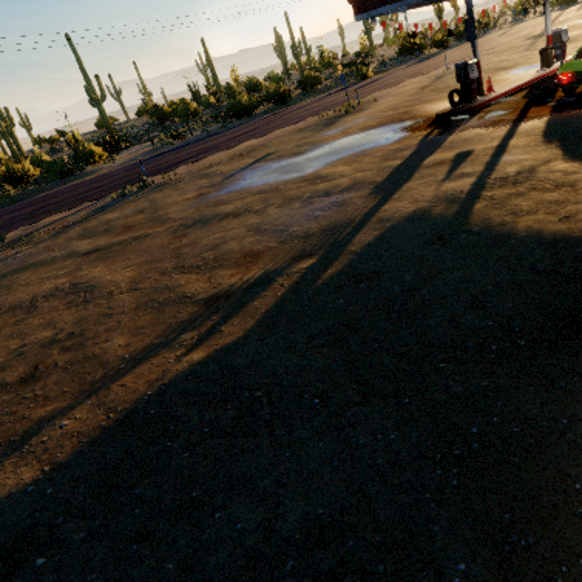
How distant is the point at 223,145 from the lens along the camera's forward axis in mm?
26576

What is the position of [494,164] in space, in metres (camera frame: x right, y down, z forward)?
(4.94, -3.06, 11.26)

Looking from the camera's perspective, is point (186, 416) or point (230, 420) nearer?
point (230, 420)

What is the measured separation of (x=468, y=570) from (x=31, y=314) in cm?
1081

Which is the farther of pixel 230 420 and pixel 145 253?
pixel 145 253

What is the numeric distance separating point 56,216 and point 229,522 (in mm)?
19326

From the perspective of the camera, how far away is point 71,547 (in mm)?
5125

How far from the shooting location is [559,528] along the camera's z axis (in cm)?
334

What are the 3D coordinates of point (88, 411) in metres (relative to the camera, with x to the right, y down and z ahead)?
(-2.67, 1.64, 7.28)

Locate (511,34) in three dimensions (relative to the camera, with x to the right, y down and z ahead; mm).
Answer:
(20339, -23584, 42500)

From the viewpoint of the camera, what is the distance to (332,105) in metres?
29.7

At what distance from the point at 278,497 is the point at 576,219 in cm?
637

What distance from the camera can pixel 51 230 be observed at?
1911 cm

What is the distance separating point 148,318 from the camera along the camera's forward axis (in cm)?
951

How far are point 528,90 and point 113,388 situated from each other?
19162 millimetres

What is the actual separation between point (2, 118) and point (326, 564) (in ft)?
256

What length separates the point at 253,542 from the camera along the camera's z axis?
170 inches

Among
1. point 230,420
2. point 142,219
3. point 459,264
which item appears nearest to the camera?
point 230,420

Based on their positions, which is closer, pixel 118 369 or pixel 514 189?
pixel 118 369

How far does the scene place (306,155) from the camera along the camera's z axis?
1906 centimetres

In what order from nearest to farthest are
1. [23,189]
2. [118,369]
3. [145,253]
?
[118,369] < [145,253] < [23,189]

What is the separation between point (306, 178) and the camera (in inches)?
614

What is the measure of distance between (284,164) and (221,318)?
11.3m
